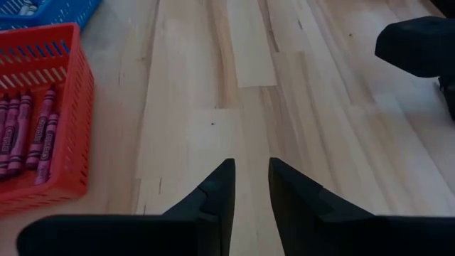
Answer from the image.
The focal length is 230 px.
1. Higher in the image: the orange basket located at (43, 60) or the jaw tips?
The orange basket located at (43, 60) is higher in the image.
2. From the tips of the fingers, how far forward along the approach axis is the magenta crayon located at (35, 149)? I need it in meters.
0.077 meters forward.
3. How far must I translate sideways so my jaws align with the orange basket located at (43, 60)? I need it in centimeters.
18.4 centimeters left.
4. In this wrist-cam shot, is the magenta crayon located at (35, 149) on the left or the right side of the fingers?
Easy: left.
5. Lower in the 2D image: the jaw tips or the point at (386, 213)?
The point at (386, 213) is lower in the 2D image.
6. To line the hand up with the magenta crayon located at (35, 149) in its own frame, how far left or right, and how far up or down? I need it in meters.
It's 0.174 meters left and 0.027 meters down in the gripper's frame.
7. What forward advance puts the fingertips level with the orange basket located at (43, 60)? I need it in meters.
0.124 meters in the pointing direction.
